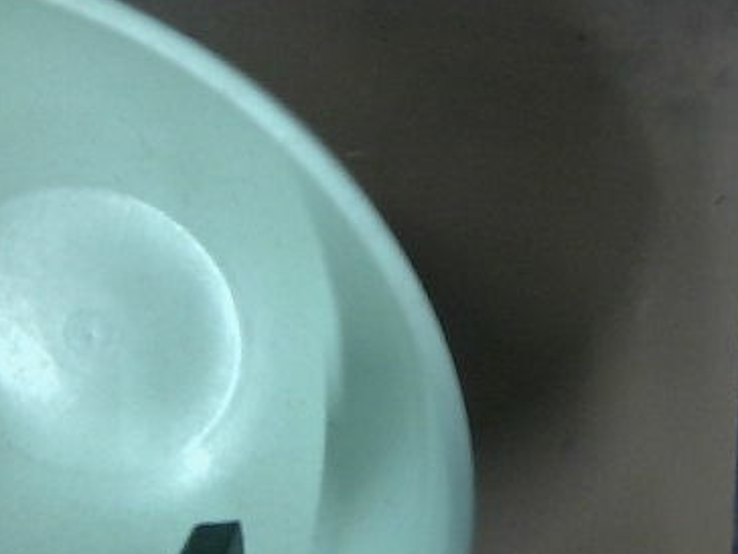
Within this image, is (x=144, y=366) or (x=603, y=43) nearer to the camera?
(x=603, y=43)

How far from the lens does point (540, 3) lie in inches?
5.86

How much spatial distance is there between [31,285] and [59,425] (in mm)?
27

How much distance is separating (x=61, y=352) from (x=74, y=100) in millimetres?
50

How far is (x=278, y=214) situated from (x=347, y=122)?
2.3 cm

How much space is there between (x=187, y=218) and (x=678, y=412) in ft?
0.310

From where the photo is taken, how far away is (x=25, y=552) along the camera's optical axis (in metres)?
0.181

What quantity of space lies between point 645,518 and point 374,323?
81mm

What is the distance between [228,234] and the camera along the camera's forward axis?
15.7 centimetres

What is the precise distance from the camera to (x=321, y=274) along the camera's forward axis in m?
0.145

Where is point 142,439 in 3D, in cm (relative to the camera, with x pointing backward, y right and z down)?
(-17.6, -4.1, 2.9)

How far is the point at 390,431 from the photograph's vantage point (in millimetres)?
139

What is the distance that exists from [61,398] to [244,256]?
0.046m

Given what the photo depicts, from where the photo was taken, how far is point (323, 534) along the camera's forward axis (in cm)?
15.6

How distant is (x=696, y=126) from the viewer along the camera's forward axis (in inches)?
6.03

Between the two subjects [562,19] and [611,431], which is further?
[611,431]

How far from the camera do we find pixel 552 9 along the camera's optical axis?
0.489 ft

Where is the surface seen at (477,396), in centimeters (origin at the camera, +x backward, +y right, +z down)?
(-17.3, 2.0, 2.2)

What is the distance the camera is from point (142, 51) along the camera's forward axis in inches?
5.01

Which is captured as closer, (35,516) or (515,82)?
(515,82)

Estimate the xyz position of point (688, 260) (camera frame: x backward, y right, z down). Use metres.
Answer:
(-0.161, 0.056, -0.003)
